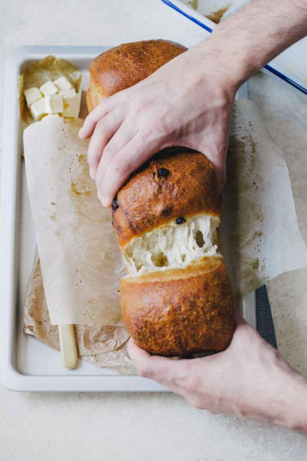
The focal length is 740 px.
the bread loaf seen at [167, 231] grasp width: 9 cm
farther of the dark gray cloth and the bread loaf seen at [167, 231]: The dark gray cloth
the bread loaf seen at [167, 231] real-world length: 27 cm
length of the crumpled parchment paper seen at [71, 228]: 21 cm
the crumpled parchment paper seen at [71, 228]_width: 7 cm
